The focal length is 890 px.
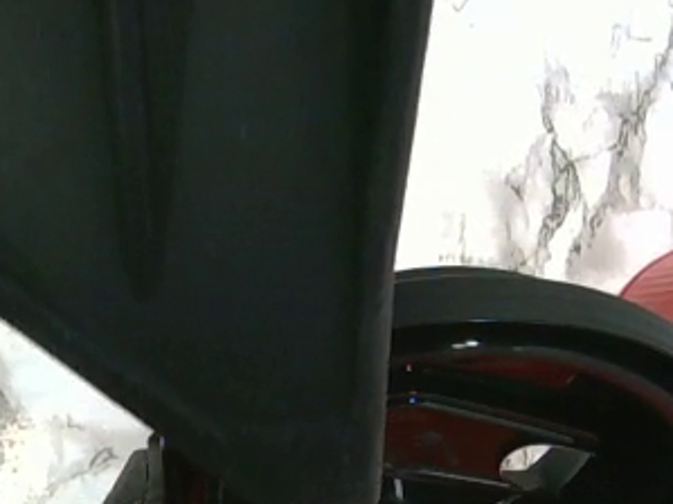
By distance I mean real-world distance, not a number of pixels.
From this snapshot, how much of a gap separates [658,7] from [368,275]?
0.372m

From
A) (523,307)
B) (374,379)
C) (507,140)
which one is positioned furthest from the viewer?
(507,140)

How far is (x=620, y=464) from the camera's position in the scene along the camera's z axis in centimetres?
14.8

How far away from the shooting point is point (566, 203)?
406 millimetres

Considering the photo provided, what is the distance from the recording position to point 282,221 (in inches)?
3.28

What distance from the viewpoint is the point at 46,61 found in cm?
7.1

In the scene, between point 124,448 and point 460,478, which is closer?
point 460,478

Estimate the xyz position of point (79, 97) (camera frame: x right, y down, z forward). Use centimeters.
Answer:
(-2.1, -1.3, 7.3)

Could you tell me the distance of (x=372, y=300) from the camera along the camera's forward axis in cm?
8.9

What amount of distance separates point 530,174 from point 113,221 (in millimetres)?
345

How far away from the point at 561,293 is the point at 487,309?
11 mm

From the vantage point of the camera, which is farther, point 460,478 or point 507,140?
point 507,140

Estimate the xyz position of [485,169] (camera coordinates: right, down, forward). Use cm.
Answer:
(6.4, -3.5, 40.4)

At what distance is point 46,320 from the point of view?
0.256ft

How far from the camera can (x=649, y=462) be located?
0.142 metres

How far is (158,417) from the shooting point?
0.087 meters

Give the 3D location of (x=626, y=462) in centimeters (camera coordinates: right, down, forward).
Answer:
(4.7, 3.4, 14.7)

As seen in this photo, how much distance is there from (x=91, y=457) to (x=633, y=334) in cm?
30.9

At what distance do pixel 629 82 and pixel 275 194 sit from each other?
14.27 inches

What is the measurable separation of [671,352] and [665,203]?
30.8 cm

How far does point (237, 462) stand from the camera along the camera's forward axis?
9.3 centimetres

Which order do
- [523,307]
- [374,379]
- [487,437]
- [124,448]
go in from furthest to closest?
[124,448]
[487,437]
[523,307]
[374,379]

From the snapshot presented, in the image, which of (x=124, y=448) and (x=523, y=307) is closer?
(x=523, y=307)
